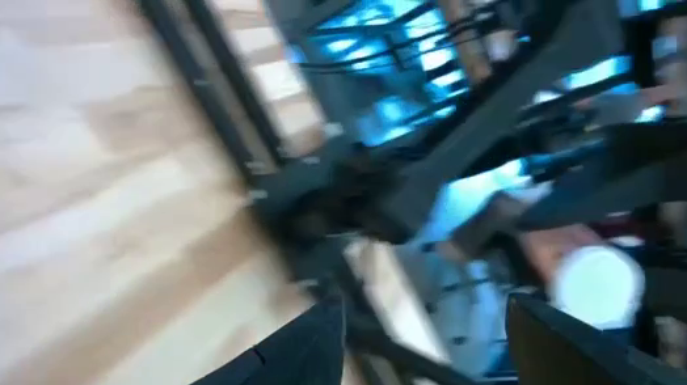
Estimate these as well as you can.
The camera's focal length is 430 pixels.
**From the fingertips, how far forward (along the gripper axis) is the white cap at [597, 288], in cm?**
about 2.6 centimetres

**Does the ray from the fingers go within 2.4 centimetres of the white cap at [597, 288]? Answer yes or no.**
no

